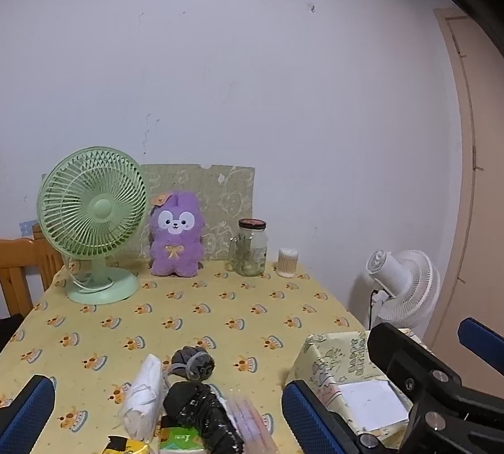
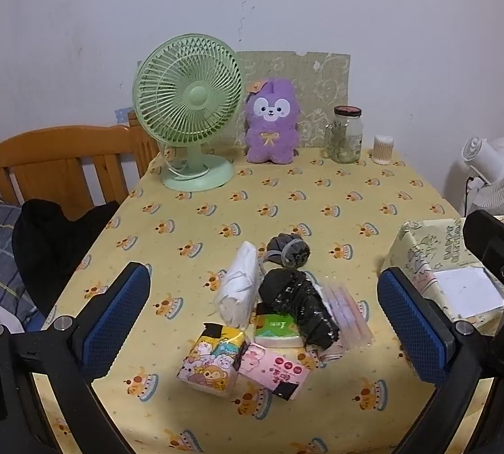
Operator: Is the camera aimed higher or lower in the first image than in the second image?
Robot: higher
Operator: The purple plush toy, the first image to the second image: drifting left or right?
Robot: right
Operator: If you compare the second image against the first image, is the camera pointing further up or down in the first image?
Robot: up
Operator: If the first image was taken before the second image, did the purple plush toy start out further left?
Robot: yes
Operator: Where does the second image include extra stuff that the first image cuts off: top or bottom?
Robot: bottom
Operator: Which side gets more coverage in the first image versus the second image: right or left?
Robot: right
